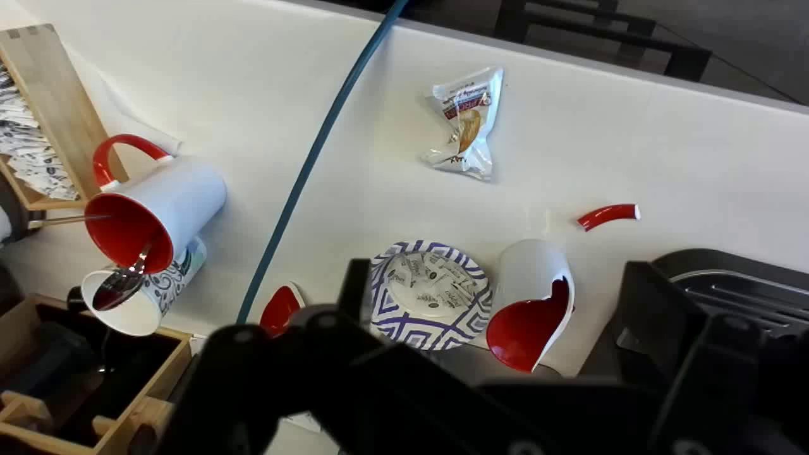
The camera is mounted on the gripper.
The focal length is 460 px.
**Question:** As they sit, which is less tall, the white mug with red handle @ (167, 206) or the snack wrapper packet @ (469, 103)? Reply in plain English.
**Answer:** The one that's less tall is the snack wrapper packet.

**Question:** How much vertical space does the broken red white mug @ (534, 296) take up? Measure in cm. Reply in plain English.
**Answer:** In this pose, the height of the broken red white mug @ (534, 296) is 10.7 centimetres.

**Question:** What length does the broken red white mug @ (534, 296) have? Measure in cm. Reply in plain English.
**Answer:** The longest side of the broken red white mug @ (534, 296) is approximately 13.2 centimetres.

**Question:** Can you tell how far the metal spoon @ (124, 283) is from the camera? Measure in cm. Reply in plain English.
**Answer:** In this image, the depth of the metal spoon @ (124, 283) is roughly 44.6 centimetres.

